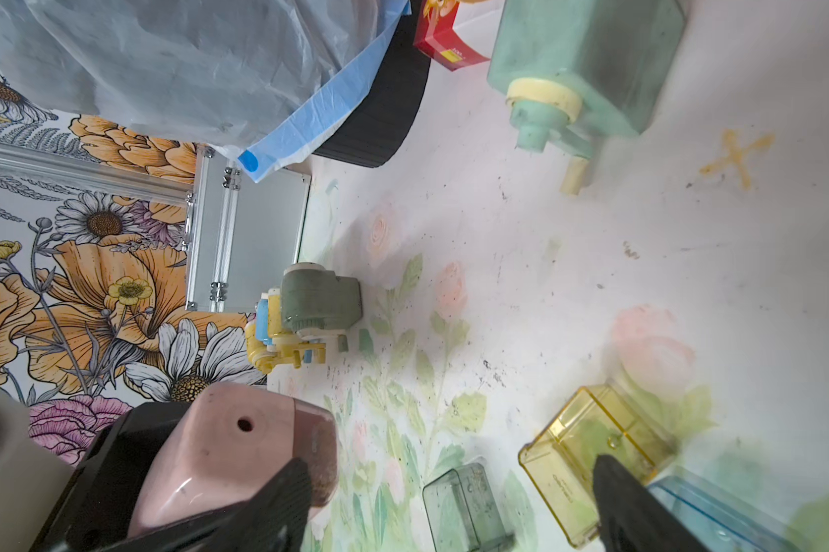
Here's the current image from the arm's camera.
* **lateral move to align with the shavings @ [492, 369] (cm):** right by 3.0
* **the shavings @ [492, 369] forward offset from the fingertips along the gripper's axis (cm):** 13.3
